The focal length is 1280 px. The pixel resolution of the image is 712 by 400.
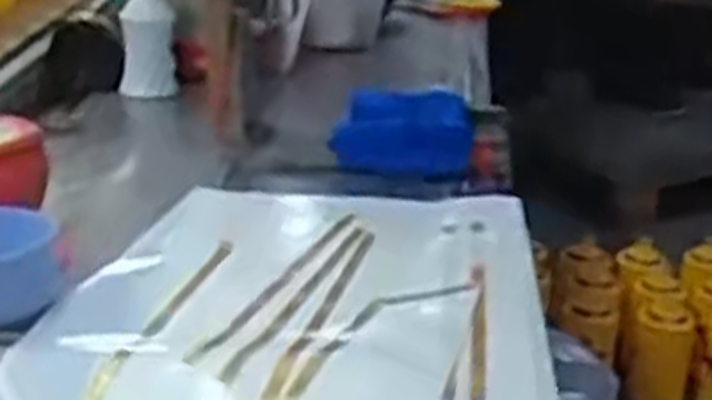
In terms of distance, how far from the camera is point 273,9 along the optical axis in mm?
1447

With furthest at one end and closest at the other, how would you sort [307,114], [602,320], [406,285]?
[602,320]
[307,114]
[406,285]

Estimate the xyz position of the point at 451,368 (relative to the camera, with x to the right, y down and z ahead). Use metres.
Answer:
(0.058, 0.104, 0.780)

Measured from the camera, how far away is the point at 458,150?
3.636 ft

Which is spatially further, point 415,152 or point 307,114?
point 307,114

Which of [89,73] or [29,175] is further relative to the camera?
[89,73]

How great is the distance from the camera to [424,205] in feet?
3.53

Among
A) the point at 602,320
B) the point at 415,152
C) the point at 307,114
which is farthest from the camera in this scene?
the point at 602,320

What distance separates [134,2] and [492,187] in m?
0.48

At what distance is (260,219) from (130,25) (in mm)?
360

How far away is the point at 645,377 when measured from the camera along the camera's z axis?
1.98 m

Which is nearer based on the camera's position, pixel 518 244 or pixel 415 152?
pixel 518 244

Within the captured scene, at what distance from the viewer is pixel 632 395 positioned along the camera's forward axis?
78.09 inches

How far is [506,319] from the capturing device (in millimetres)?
855

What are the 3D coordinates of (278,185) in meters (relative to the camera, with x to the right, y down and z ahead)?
(-0.069, -0.013, 1.150)

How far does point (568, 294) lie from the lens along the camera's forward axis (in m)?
2.02

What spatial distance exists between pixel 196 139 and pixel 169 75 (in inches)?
5.33

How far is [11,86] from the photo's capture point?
1.33 m

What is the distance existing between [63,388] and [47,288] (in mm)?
76

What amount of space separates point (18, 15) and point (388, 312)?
0.95 meters

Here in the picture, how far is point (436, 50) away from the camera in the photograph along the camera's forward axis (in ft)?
5.29

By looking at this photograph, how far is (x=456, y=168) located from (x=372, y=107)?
0.383ft

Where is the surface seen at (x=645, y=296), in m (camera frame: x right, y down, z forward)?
(0.462, 0.154, 2.009)
